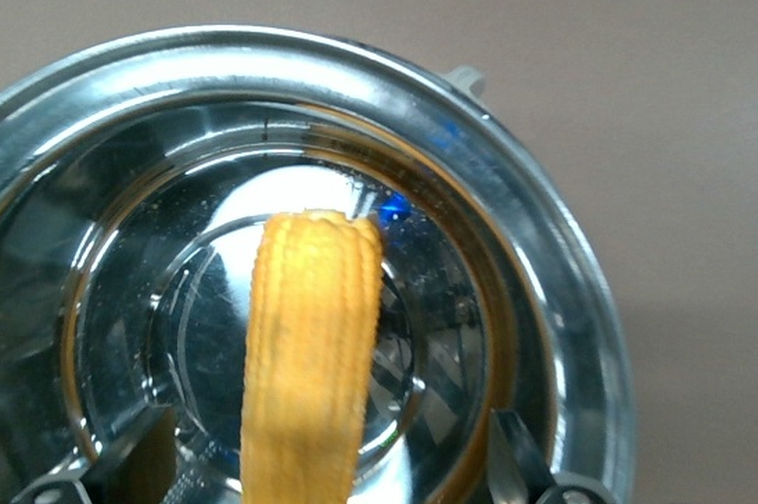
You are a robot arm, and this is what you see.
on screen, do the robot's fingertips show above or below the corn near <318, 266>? below
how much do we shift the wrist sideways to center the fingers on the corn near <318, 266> left by 7 mm
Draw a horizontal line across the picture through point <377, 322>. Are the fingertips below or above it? below
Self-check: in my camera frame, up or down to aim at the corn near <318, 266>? up
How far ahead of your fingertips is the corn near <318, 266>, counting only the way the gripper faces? 23 mm
